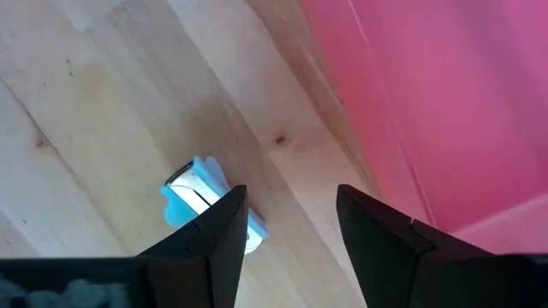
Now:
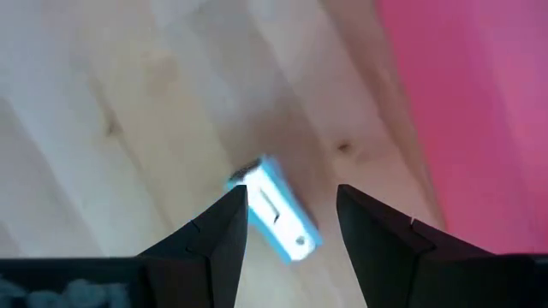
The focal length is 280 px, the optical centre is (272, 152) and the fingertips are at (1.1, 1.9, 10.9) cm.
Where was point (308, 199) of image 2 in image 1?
[251, 194]
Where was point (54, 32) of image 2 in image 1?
out of view
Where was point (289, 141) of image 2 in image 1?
[226, 139]
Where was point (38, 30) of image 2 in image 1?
out of view
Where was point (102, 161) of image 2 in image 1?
[36, 175]
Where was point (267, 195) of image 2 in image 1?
[200, 194]
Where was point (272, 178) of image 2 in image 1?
[203, 178]
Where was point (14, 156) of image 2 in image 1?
out of view
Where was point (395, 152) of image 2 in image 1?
[331, 141]
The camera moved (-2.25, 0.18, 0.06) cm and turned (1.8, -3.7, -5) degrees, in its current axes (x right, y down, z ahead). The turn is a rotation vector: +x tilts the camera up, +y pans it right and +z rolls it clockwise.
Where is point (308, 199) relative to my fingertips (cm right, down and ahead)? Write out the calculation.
Same point in image 1: (251, 194)
Lens distortion: small
Without the rotation = (251, 194) rotated by (-1.8, 3.7, 5) degrees = (265, 202)
Parallax in x = 265 - 308 = -43 px
Pixels from centre = 265 - 272 = -7 px
Depth = (focal length * move right - pixels from centre * move ahead) / parallax = (280 * (-2.25) - (-7) * 0.06) / (-43) = (-630 - (-0.42)) / (-43) = -629.58 / (-43) = 14.6 cm
Right of the camera = (x - centre x) * depth / focal length = (308 - 272) * 14.6 / 280 = 1.9 cm
Down from the camera = (y - centre y) * depth / focal length = (199 - 152) * 14.6 / 280 = 2.5 cm
From the fingertips = (right, down, depth) - fingertips = (1.9, 2.5, 14.6) - (1.1, 1.9, 10.9) = (0.8, 0.6, 3.7) cm
Between the fingers? no
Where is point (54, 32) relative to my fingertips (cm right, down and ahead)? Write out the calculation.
Same point in image 1: out of view, so can't triangulate
Depth by eye ≈ 14.4 cm
Right of the camera ≈ -11.4 cm
Down from the camera ≈ -6.3 cm
From the fingertips = (right, down, depth) - fingertips = (-11.4, -6.3, 14.4) - (1.1, 1.9, 10.9) = (-12.5, -8.2, 3.5) cm
Between the fingers? no
